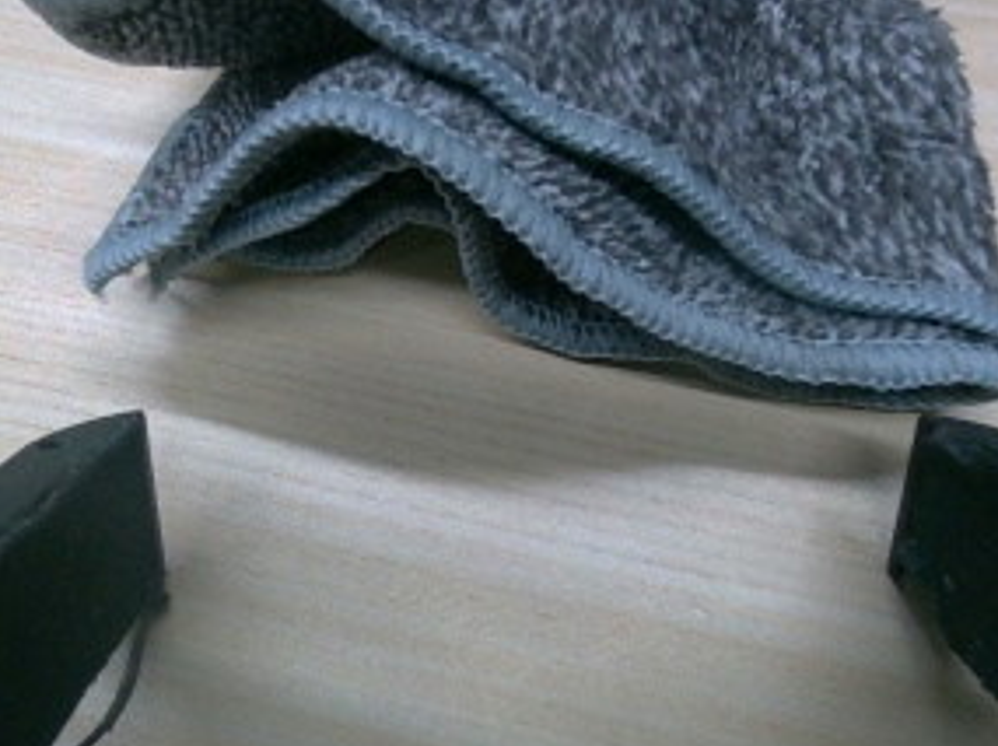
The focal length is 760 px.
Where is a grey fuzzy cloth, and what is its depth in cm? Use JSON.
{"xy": [677, 138], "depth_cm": 9.1}
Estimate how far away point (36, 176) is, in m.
0.127
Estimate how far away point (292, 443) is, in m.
0.106
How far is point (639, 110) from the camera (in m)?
0.090
